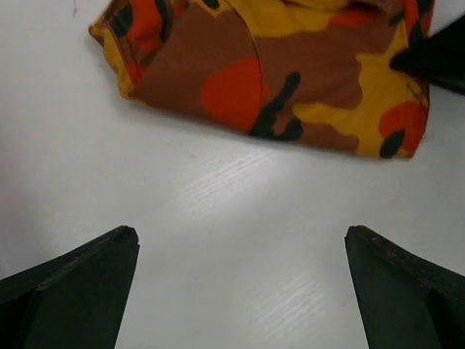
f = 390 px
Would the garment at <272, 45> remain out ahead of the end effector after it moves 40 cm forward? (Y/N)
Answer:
N
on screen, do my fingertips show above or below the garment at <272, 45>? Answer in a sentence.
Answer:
The fingertips appear below the garment at <272, 45> in the picture.
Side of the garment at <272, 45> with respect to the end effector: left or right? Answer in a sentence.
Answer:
In the photo, the garment at <272, 45> is found to the right of the gripper.
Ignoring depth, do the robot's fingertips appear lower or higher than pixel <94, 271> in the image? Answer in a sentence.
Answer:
The robot's fingertips are higher in the image.
